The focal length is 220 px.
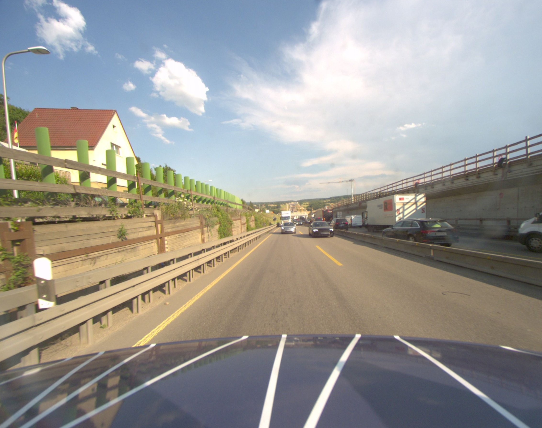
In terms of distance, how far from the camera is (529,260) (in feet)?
22.3

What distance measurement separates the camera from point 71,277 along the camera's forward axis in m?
3.70

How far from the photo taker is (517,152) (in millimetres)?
13307

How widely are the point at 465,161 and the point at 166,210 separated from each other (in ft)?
73.7

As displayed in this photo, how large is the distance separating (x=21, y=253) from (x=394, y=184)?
3418 centimetres

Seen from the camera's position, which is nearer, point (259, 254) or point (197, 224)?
point (197, 224)

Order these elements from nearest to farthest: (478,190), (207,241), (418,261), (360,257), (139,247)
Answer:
(139,247) < (418,261) < (360,257) < (207,241) < (478,190)

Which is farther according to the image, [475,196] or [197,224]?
[475,196]

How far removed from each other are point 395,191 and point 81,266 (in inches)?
1308

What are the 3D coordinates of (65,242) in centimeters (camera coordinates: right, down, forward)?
(-332, 48, 377)

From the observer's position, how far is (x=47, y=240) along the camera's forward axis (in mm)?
3610

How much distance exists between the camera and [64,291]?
289 cm

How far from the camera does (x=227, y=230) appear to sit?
40.0 feet

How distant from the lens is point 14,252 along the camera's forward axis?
3.08m

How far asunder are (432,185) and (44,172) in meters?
27.0

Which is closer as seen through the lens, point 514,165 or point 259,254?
point 259,254

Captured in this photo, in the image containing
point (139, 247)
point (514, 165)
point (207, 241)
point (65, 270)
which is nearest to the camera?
point (65, 270)

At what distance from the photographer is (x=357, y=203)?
46.1m

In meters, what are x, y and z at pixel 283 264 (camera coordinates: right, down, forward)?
(0.53, 1.99, 8.36)

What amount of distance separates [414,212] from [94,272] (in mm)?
19661

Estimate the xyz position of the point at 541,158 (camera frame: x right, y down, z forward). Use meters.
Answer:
(16.06, -3.25, 12.08)

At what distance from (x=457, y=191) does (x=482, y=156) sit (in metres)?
3.87

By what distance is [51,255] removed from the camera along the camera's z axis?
3528 millimetres
